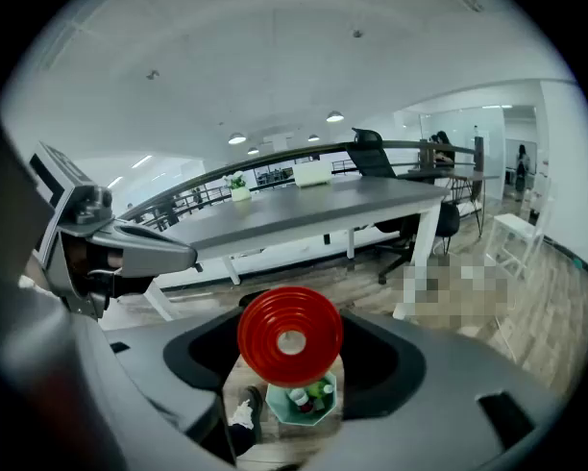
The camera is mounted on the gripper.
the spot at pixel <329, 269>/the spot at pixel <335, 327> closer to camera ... The spot at pixel <335, 327>.
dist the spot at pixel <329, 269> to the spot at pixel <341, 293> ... 29.0 centimeters.
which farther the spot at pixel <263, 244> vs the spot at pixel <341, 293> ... The spot at pixel <341, 293>.
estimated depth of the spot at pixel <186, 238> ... 35.9 centimeters.
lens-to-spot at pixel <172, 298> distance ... 117.6 centimeters.
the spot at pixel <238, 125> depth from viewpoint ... 362.9 centimeters.
